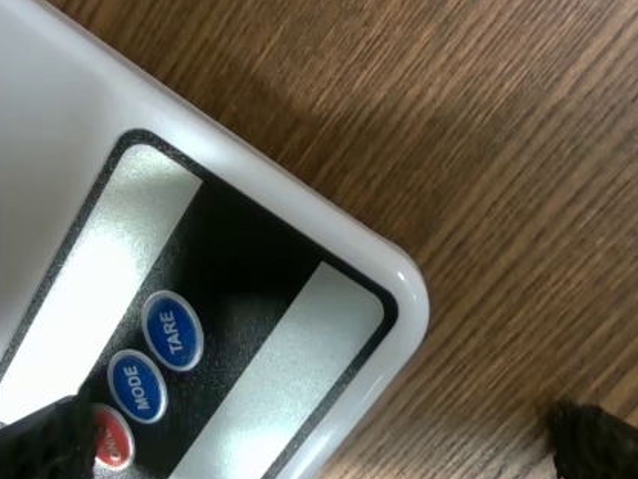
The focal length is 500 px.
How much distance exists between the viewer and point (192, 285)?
0.09 meters

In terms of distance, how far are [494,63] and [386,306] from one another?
0.05m

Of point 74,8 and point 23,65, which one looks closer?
point 23,65

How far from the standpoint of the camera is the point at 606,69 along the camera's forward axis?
0.09 metres

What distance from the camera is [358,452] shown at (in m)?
0.11

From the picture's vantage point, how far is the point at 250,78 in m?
0.10

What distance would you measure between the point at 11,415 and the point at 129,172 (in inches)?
2.19

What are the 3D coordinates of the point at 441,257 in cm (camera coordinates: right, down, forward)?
(2.4, 0.4, 9.7)

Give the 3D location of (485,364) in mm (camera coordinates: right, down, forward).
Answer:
(34, 25, 99)

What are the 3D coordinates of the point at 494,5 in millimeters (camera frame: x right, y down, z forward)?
(32, -42, 89)

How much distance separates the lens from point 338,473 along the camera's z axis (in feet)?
0.35

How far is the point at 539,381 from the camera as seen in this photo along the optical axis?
9.7 centimetres

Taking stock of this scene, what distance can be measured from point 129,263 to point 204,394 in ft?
0.09

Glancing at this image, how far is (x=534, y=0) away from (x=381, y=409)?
3.33 inches

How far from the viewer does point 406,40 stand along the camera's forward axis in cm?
9.3

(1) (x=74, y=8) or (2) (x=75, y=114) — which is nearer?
(2) (x=75, y=114)

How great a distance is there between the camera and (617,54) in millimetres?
86

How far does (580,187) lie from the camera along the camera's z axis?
9.0 centimetres

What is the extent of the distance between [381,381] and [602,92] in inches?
2.58
